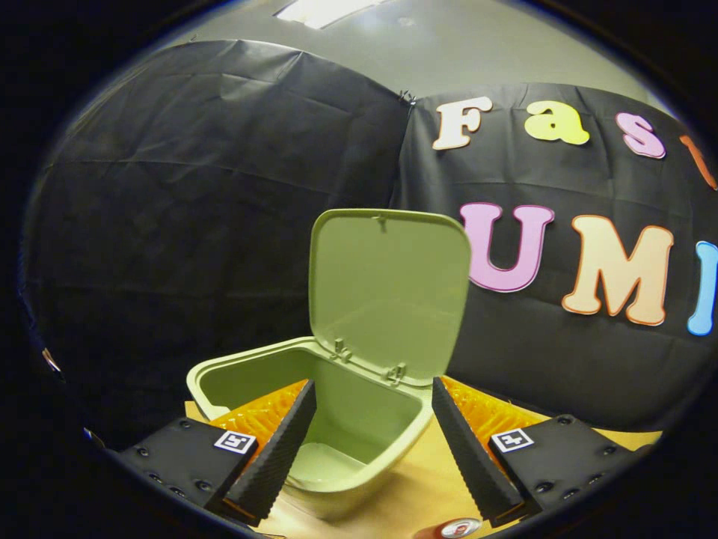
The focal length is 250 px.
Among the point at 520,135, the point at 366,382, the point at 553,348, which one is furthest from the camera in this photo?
the point at 520,135

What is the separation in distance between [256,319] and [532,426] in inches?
41.43

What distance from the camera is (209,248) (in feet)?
2.772

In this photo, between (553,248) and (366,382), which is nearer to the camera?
(366,382)

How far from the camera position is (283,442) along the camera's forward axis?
0.076 m

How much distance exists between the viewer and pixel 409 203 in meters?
1.057

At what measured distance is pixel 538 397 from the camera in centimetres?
58.8

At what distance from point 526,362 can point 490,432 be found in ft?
2.654

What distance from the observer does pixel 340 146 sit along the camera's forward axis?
1052 millimetres

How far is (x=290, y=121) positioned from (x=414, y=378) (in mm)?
1225

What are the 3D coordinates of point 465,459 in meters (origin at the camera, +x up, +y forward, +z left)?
(-0.088, 0.064, -0.044)

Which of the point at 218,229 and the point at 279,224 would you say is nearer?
the point at 218,229

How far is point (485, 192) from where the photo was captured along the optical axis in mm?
781

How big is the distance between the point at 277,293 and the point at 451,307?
0.891 metres

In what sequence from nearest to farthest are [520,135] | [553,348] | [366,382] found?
[366,382], [553,348], [520,135]

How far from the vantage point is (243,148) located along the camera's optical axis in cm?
85.3

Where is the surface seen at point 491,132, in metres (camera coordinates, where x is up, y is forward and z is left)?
(0.667, 0.765, -0.527)

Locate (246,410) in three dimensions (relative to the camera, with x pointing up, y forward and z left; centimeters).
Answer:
(-7.7, 9.4, 5.8)

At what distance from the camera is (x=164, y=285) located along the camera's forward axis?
2.326ft

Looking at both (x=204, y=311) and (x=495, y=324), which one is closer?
(x=495, y=324)

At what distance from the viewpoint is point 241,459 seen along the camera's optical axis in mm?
50

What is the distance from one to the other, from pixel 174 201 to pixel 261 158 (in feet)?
1.376

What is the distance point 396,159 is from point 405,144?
0.380 ft
